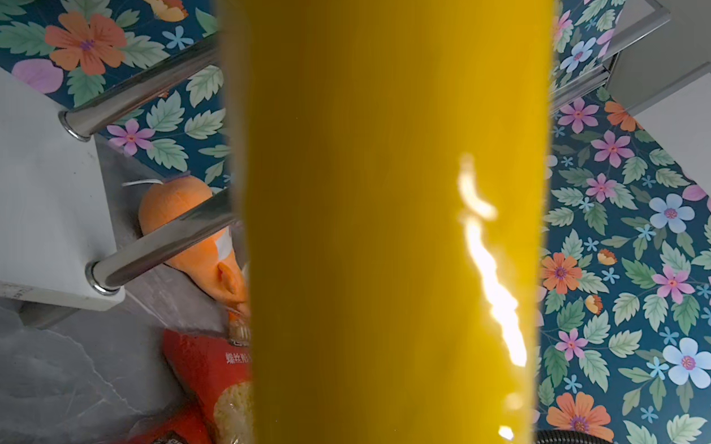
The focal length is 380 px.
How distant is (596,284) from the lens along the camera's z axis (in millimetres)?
751

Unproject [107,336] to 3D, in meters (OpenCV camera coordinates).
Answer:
(-0.242, 0.108, 0.406)

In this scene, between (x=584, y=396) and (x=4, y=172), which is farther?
(x=584, y=396)

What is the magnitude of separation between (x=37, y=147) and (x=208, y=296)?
0.296 meters

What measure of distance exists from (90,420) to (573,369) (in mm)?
774

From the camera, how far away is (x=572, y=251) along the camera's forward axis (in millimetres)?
793

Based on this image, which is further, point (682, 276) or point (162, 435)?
point (682, 276)

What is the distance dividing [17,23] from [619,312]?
1.016 meters

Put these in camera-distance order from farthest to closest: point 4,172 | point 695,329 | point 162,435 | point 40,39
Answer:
point 695,329, point 40,39, point 162,435, point 4,172

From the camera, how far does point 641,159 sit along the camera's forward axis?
0.813m

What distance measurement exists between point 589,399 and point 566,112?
2.121 ft

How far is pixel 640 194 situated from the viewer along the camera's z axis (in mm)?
785

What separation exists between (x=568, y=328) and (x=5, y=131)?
87.4 centimetres

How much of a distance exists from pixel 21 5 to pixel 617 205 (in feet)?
3.341

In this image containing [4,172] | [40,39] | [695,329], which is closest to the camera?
[4,172]

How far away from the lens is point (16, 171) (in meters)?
0.329

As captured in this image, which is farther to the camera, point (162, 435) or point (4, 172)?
point (162, 435)

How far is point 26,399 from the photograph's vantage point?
313 millimetres

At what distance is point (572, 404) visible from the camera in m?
0.690

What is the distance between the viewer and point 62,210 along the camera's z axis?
0.349 metres

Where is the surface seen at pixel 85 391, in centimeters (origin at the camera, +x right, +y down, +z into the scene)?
(-23.1, 13.9, 35.6)

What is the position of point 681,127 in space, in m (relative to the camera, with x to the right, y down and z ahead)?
(0.796, -0.216, 0.835)

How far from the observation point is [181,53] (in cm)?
39.3
